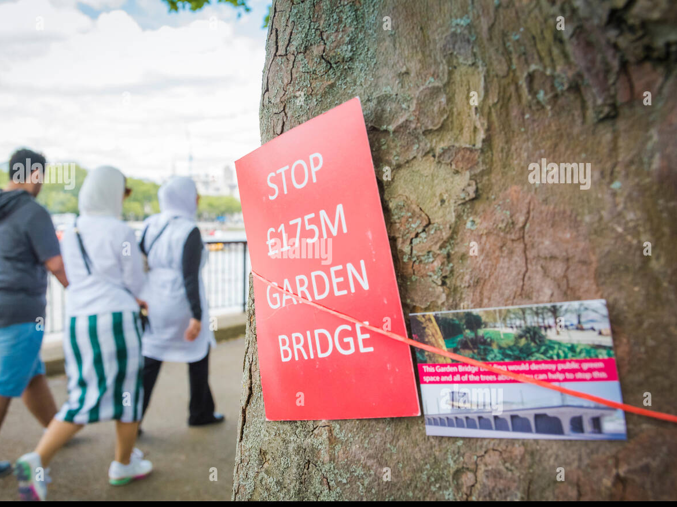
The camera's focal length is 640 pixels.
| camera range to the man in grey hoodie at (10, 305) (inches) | 126.2 |
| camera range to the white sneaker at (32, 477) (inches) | 116.1 |
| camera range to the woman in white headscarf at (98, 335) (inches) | 120.8 |
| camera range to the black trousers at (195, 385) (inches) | 160.0 |
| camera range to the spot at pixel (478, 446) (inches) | 63.8 |
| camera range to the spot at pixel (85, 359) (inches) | 120.8 |
